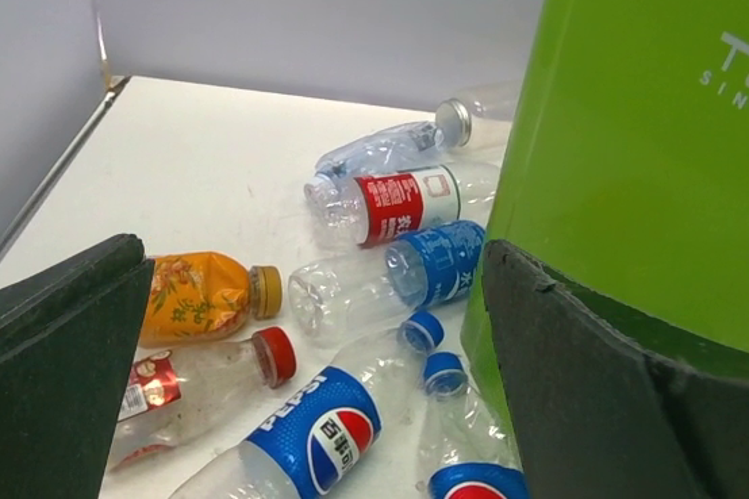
### Please say whether the orange-capped bottle lies to the right of the robot's hand.
no

### Compute the distance along the gripper's forward axis from the finger tips to the orange-capped bottle.
5.1 inches

### The lime-green bin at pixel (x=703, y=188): left or right of the hand?
right

